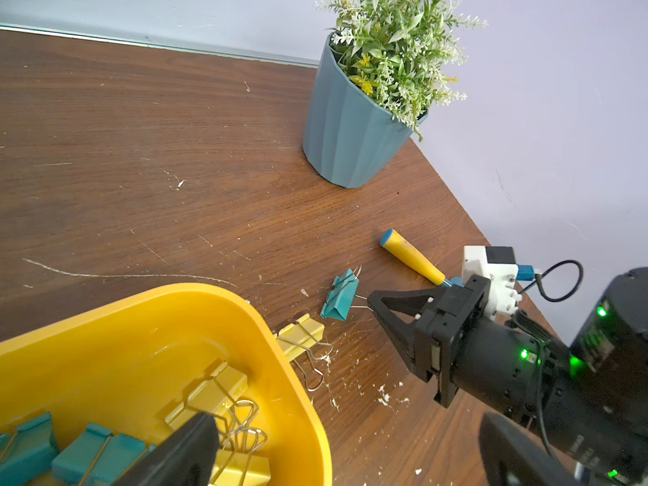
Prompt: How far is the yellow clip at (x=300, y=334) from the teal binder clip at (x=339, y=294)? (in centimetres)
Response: The actual distance between the yellow clip at (x=300, y=334) and the teal binder clip at (x=339, y=294) is close to 6.1 centimeters.

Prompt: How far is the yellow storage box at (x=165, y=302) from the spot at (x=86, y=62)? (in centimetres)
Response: From the yellow storage box at (x=165, y=302) to the spot at (x=86, y=62) it is 29.5 centimeters.

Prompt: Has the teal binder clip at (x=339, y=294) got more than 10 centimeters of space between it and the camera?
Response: yep

